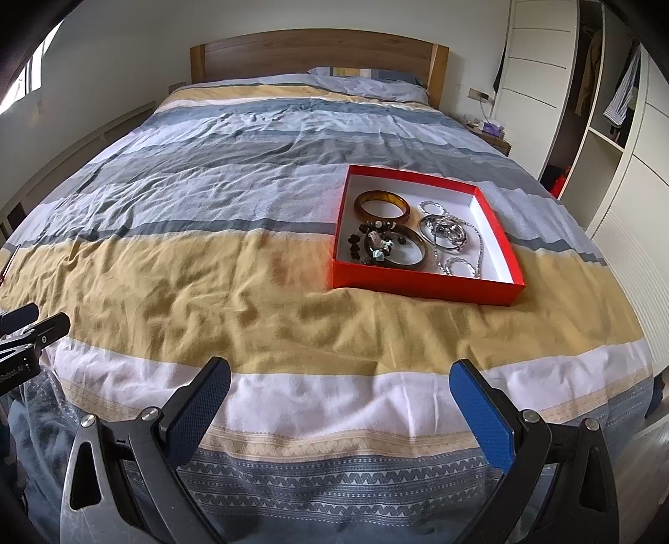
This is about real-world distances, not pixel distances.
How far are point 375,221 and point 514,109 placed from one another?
1899 millimetres

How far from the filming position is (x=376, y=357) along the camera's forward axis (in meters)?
0.203

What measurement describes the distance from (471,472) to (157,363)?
0.829ft

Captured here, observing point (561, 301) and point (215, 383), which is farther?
point (561, 301)

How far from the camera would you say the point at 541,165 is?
42.55 inches

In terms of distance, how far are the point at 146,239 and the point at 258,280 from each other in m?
0.197

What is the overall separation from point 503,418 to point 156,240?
0.372 meters

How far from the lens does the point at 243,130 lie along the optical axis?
59.2 centimetres

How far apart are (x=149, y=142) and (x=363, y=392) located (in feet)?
3.181

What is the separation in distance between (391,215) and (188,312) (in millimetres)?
270

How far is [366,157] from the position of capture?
459 millimetres

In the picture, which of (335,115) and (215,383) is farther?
(335,115)

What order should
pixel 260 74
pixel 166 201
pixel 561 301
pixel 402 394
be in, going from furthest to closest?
pixel 260 74 → pixel 166 201 → pixel 561 301 → pixel 402 394

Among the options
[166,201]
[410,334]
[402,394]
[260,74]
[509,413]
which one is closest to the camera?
[509,413]

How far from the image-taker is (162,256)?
0.252 meters

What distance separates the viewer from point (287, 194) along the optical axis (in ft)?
1.162

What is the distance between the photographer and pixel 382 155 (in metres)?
0.478

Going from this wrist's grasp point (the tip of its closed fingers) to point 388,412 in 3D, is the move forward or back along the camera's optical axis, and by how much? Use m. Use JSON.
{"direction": "forward", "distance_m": 0.039}

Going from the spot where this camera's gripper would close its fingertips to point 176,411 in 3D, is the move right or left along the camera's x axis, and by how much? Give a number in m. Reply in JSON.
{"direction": "left", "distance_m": 0.052}

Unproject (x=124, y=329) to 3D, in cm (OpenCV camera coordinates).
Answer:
(-21.0, 4.2, 18.4)

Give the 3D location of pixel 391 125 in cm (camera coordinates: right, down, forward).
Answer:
(16.8, -51.5, 70.6)

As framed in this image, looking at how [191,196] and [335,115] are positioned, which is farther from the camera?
[335,115]

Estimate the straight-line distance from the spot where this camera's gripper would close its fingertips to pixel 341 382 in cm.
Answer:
6.7

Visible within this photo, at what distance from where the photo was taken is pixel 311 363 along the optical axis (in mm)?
193

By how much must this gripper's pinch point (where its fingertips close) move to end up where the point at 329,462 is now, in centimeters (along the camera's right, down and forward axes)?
(-0.7, 7.0, 0.0)

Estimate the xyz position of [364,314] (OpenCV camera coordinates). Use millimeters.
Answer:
(22, 26, 225)

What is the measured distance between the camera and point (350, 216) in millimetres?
320
